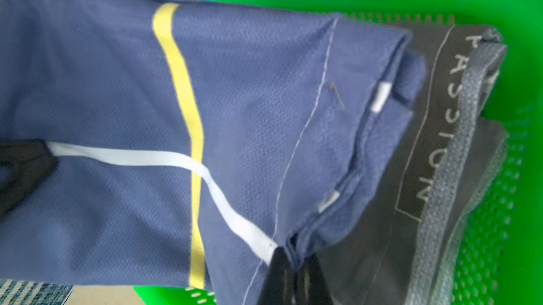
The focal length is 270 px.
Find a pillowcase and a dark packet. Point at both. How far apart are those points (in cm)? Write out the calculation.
Pillowcase: pixel (115, 125), depth ~ 14.1 cm
Dark packet: pixel (424, 141), depth ~ 14.8 cm
Difference across the image ~ 16.7 cm
Depth difference = 14.8 - 14.1 = 0.7 cm
Total distance = sqrt(difference across the image**2 + depth difference**2) = sqrt(16.7**2 + 0.7**2) = 16.7 cm
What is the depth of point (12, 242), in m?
0.117
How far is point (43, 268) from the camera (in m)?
0.123
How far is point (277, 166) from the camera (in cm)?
11.0
